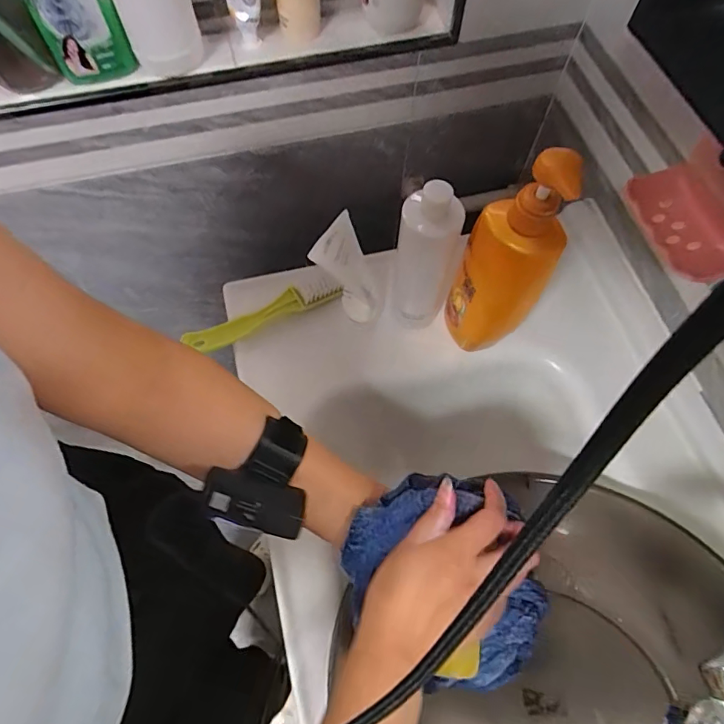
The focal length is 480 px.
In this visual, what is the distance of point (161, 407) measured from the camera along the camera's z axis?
32.5 cm

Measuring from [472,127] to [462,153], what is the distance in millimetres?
77

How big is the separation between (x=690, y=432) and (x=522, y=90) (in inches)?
21.82

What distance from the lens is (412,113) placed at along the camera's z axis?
688 mm

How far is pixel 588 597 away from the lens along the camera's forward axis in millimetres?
552

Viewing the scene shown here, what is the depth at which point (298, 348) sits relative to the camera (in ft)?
1.95

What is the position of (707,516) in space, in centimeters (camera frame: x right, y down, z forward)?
(37.6, 16.8, 51.9)

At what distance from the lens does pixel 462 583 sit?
33.3cm

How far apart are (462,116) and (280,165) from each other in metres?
0.28

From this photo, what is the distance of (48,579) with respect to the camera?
0.23 m

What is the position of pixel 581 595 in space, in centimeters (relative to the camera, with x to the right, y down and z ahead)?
(25.5, 27.1, 55.6)

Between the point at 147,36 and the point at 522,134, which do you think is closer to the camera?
the point at 147,36

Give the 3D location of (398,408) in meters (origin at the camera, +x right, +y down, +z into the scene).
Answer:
(0.047, 0.061, 0.628)

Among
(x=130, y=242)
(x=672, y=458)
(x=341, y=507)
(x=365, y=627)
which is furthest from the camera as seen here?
(x=130, y=242)

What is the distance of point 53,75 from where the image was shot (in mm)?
523

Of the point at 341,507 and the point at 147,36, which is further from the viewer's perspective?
the point at 147,36

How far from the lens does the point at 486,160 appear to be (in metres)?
0.80

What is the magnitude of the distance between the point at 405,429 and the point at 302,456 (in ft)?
1.00

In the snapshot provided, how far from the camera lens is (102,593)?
290mm

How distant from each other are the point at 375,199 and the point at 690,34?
426 millimetres

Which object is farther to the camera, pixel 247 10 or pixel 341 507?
pixel 247 10

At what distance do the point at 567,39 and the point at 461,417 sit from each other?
535mm

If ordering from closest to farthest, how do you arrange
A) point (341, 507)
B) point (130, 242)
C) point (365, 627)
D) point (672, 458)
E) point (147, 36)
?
1. point (365, 627)
2. point (341, 507)
3. point (147, 36)
4. point (672, 458)
5. point (130, 242)
